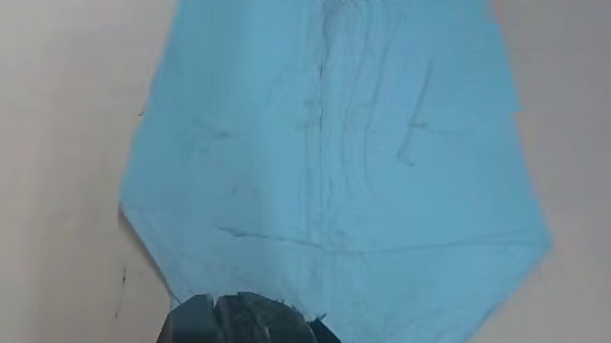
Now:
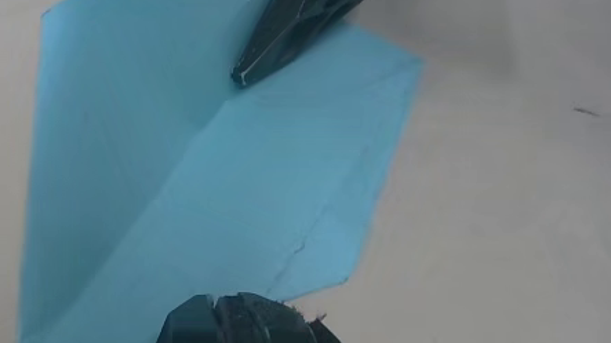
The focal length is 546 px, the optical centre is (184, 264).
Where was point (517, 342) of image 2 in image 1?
hidden
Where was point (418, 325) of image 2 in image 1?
out of view
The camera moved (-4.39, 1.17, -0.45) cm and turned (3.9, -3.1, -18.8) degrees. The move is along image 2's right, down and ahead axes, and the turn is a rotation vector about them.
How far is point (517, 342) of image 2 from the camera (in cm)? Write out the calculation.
Match in image 1: hidden, so can't triangulate
Estimated depth ≈ 10.9 cm
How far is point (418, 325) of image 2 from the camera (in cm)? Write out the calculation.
Match in image 1: out of view, so can't triangulate
Estimated depth ≈ 10.9 cm
